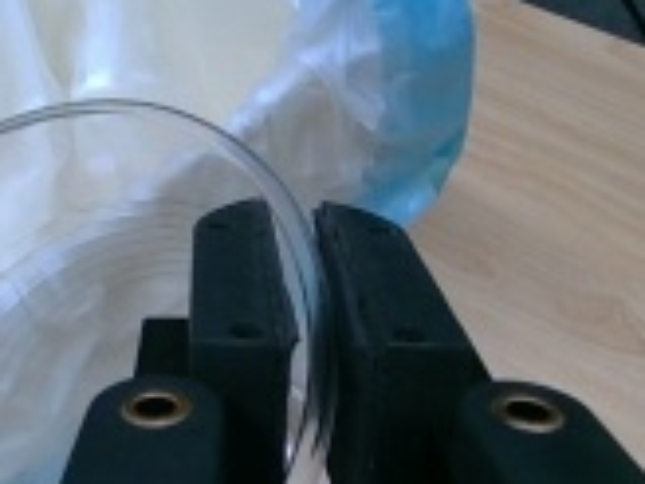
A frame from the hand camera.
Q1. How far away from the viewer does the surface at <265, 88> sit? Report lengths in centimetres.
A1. about 23.8 cm

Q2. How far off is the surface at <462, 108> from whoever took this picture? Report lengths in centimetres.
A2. about 26.1 cm

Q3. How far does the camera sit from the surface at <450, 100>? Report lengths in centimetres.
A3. about 25.6 cm

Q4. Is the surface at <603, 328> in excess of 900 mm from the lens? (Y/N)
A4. N

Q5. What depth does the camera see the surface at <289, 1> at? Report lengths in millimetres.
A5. about 266 mm

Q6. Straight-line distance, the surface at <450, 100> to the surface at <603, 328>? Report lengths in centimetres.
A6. about 14.9 cm

